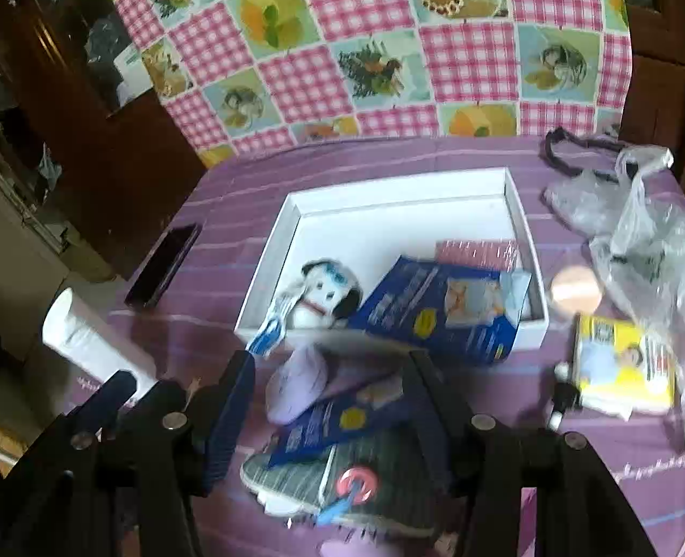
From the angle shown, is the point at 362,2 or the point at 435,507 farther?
the point at 362,2

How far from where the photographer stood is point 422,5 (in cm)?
28.6

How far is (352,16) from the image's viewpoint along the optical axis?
0.323 m

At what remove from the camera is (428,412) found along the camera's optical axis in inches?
3.39

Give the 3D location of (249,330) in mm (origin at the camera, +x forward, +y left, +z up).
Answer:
(288, 84, -47)

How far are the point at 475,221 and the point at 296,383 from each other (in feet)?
0.808

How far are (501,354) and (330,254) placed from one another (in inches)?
8.85

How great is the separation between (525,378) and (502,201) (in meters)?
0.205

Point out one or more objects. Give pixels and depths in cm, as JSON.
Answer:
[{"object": "white box", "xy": [400, 183], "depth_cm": 36.1}, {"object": "plush dog", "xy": [326, 293], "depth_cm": 29.6}]

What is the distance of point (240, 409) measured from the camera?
93 mm

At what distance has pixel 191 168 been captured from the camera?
2.152 feet

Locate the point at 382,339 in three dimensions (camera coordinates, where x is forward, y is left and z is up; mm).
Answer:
(244, -30, -46)

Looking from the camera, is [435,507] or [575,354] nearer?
[435,507]

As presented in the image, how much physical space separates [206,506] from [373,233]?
1.086ft

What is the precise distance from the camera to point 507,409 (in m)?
0.212

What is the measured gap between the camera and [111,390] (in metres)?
0.164

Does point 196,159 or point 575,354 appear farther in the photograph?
point 196,159

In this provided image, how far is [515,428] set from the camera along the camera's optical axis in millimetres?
202
